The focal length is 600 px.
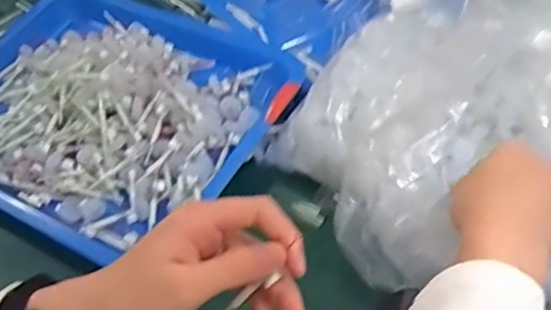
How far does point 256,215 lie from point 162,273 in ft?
0.186

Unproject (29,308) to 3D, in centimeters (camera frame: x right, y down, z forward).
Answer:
(-13.1, 8.2, 32.1)

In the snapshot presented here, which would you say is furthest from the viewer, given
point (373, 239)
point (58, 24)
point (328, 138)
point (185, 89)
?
point (58, 24)

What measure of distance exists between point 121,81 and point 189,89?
63 millimetres

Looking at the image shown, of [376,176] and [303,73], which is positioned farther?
[303,73]

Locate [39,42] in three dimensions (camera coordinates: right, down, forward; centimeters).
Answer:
(-25.6, -12.2, 64.8)

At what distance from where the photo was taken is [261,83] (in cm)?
57.6

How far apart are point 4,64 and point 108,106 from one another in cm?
16.4

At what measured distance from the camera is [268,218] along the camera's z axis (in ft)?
1.039

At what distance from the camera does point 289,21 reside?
65.2 centimetres

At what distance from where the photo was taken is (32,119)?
0.552 metres

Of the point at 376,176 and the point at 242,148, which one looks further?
the point at 242,148

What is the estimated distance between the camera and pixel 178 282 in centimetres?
30.1

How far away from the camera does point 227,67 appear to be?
60.7 cm

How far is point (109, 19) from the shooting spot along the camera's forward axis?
566 millimetres

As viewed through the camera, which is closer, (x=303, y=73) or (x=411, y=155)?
(x=411, y=155)

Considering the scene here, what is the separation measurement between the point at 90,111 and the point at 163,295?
0.290 metres

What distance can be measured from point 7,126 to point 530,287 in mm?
461

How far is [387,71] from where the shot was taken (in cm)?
51.3

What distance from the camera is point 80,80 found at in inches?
21.42

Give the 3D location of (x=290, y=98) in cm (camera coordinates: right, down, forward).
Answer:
(1.4, -5.1, 54.6)

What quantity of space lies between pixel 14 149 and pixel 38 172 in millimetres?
39

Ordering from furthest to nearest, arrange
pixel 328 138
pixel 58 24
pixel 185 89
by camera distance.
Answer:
1. pixel 58 24
2. pixel 185 89
3. pixel 328 138
